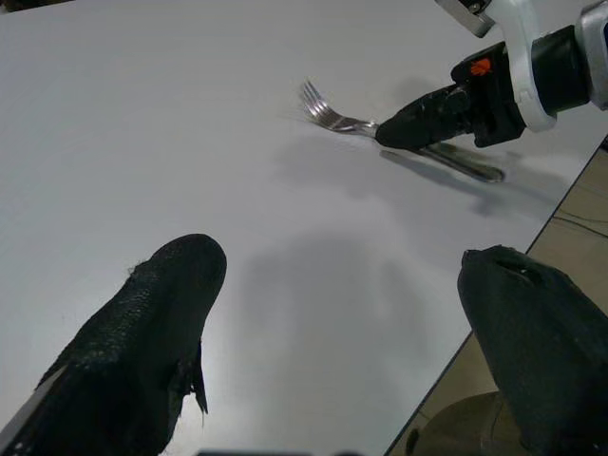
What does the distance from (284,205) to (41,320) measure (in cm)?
15.4

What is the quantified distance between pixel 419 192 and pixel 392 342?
4.72 inches

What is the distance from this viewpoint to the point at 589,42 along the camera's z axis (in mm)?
198

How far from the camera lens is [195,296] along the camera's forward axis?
81mm

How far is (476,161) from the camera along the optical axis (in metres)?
0.303

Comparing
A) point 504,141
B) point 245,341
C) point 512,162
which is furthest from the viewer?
point 512,162

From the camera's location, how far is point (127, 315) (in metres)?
0.064

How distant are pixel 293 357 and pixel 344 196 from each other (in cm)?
12.3

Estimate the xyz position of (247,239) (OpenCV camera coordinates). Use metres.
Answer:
(-0.038, 0.007, 0.245)

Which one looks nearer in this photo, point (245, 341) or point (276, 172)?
point (245, 341)

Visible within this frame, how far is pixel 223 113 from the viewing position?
33.7 centimetres

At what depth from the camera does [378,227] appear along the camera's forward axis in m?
0.258

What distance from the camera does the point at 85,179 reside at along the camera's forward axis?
0.901ft

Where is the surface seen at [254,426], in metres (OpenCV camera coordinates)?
(-0.024, 0.089, 0.173)

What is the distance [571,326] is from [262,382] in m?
0.150

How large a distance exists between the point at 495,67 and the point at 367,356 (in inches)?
7.13

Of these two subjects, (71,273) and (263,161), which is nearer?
(71,273)

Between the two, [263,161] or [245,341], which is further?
[263,161]

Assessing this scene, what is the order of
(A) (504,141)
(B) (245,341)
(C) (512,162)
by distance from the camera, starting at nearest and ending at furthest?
1. (B) (245,341)
2. (A) (504,141)
3. (C) (512,162)

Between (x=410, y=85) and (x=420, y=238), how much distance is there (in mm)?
196

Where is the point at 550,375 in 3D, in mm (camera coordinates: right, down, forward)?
(43, 26, 69)

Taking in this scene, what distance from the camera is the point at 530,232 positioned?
0.259 meters

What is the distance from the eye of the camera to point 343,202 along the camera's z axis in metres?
0.271
